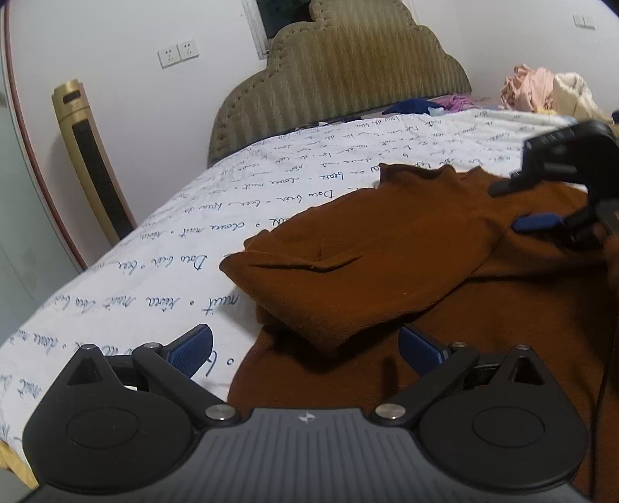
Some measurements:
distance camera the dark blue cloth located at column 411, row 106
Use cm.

around 111.8 cm

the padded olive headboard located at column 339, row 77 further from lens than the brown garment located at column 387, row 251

yes

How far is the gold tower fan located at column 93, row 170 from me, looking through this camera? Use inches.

around 30.1 in

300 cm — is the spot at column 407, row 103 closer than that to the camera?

yes

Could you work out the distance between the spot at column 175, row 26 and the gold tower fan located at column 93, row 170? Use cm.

around 73.6 cm

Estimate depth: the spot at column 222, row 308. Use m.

around 0.244 m

